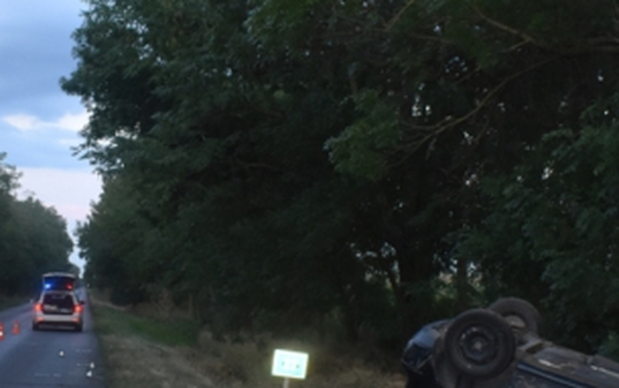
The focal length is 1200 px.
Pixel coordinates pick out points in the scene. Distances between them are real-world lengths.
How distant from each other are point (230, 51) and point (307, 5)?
18.0ft

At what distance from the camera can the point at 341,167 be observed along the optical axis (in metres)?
15.5

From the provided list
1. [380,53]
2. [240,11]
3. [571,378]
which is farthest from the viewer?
[240,11]

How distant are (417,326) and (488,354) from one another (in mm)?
14281

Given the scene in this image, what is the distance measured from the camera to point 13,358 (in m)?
30.0

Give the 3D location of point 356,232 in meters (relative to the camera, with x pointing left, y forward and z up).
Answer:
(-0.92, 23.83, -0.77)

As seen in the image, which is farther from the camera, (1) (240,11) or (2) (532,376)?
(1) (240,11)

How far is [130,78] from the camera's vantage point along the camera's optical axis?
77.5 feet

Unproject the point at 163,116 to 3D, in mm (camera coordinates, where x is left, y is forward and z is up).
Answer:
(2664, 21851, 1397)

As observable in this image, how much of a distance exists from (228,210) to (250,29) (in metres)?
8.04

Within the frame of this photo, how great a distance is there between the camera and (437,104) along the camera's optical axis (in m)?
18.1

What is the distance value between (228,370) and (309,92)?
1228 centimetres

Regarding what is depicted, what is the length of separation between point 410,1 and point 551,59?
308cm

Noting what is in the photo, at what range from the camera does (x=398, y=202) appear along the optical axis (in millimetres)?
23305

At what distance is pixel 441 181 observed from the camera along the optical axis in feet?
70.0

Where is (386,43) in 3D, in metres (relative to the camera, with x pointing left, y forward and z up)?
(-1.01, 16.19, 1.97)

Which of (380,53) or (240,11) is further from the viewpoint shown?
(240,11)

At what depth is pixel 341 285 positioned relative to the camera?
2497cm

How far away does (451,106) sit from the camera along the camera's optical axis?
707 inches

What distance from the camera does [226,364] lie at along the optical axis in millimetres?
32295

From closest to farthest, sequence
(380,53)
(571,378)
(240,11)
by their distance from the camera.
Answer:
(571,378) < (380,53) < (240,11)

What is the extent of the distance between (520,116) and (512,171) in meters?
1.62

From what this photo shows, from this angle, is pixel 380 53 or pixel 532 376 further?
pixel 380 53
